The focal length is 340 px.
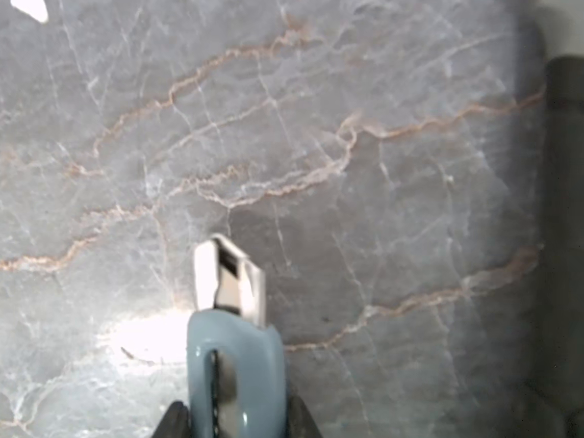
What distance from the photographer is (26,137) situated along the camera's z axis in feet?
0.279

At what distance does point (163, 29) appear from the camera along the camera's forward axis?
0.082m

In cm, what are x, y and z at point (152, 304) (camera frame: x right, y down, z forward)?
(-3.9, 2.2, 9.1)

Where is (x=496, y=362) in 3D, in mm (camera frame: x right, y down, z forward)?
(47, 32, 91)

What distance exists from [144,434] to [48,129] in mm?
87

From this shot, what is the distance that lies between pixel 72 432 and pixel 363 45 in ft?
0.432

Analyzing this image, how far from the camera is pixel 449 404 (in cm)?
9.2

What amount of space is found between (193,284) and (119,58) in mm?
58

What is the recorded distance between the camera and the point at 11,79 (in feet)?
0.272

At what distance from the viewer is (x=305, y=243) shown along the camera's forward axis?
3.49 inches

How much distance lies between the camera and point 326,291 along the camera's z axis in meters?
0.090

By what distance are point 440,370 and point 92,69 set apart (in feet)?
0.373

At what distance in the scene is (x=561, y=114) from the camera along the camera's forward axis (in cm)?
7.5

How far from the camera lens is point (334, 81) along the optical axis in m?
0.084

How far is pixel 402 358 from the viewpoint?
92mm

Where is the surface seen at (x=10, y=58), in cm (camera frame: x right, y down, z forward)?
(-7.6, -4.1, 8.2)

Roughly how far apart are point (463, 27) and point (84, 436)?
5.67 inches

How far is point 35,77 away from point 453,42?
103 mm
